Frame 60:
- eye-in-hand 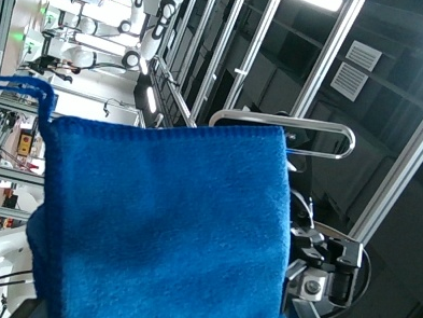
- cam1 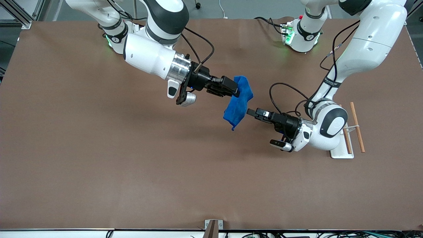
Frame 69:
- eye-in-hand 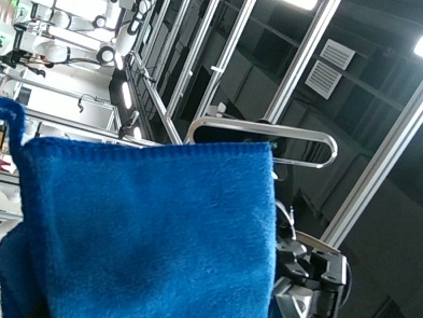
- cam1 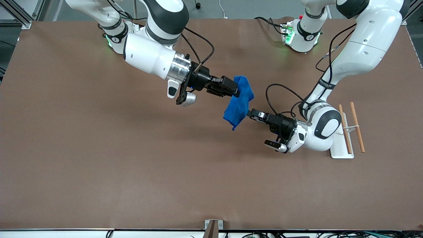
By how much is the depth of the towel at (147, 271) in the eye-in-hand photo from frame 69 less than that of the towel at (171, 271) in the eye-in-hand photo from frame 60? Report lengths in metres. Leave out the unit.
0.023

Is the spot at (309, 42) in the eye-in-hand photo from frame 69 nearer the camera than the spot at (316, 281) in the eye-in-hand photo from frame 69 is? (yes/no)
no

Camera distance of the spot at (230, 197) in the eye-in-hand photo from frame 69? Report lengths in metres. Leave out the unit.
0.164

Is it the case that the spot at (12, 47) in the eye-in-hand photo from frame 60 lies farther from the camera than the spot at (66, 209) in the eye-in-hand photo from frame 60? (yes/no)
yes

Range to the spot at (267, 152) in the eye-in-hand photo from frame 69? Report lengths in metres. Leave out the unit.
0.174

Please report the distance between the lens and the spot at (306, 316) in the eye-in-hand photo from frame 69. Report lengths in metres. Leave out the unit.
0.246

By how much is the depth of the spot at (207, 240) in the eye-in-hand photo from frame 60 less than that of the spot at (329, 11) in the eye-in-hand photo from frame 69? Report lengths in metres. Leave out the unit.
1.299

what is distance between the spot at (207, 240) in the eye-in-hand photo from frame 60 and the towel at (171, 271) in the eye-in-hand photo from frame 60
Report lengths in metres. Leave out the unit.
0.020

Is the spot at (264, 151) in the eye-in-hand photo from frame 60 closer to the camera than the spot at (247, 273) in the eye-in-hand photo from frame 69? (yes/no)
no

